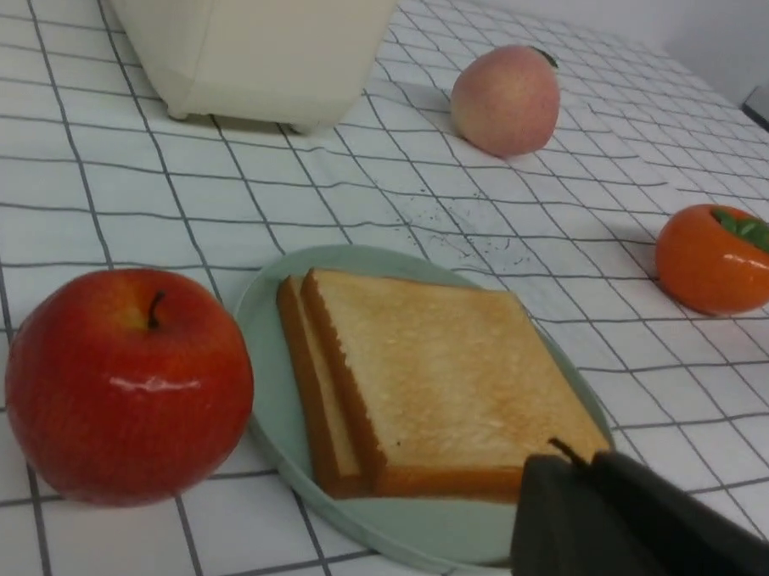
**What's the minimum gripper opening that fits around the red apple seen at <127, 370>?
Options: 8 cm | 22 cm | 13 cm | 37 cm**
8 cm

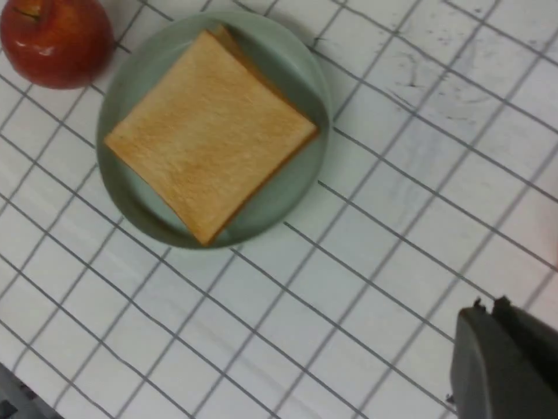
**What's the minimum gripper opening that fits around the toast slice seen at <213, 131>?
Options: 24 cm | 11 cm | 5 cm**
11 cm

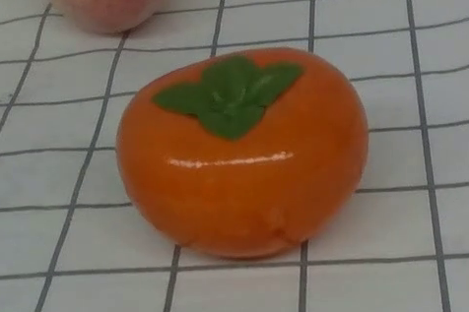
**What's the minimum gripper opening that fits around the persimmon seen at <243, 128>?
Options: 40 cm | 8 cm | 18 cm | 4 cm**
8 cm

